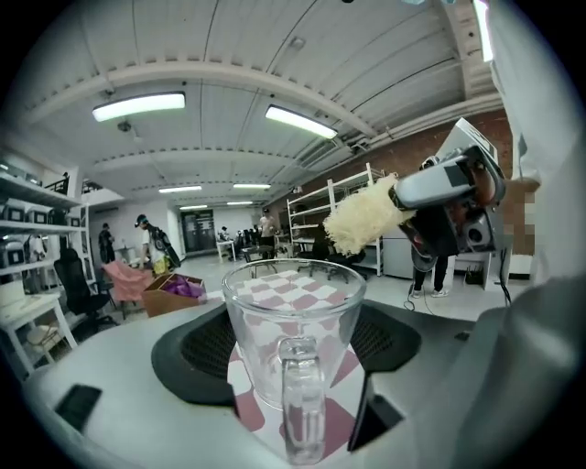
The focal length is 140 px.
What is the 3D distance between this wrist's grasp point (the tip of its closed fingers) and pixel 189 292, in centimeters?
37.7

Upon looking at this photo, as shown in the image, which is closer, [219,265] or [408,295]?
[408,295]

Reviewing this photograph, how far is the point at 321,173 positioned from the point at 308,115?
2072 millimetres

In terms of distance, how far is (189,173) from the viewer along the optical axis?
125.66 inches

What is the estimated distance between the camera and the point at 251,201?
5.494 metres

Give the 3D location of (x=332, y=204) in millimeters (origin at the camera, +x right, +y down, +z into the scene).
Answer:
(863, -654, 2951)

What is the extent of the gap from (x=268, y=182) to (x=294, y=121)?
3400 mm

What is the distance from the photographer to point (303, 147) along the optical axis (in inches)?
119.93

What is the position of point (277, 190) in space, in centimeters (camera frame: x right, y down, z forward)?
(-63.7, -173.7, 536.3)

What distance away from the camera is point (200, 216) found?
5.261 meters

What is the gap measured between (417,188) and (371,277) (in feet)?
8.685

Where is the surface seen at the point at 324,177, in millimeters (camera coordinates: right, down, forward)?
(911, -1690, 3857)

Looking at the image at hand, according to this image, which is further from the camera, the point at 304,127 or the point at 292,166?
the point at 292,166

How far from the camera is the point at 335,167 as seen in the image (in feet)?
11.185

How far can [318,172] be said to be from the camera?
13.192 ft

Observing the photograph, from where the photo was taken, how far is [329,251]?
2.774m

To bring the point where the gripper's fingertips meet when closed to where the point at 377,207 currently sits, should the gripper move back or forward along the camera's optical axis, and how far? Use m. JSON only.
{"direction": "back", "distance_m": 0.019}

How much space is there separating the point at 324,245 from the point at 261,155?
259.1 cm

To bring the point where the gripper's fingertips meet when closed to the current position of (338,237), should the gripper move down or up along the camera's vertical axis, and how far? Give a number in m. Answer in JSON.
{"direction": "up", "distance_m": 0.051}

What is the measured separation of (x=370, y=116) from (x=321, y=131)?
3.645 feet

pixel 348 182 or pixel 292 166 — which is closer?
pixel 348 182

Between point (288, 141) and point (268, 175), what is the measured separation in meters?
1.871

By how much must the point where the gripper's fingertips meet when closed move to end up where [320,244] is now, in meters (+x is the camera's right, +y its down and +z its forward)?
(0.566, 0.156, 2.766)

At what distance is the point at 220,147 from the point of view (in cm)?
248.6

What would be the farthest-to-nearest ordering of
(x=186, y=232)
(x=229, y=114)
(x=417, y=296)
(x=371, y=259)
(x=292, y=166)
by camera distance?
(x=186, y=232) > (x=292, y=166) > (x=371, y=259) > (x=229, y=114) > (x=417, y=296)

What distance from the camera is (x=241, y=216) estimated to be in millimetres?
5523

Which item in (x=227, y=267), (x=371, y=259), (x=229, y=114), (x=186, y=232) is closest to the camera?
(x=229, y=114)
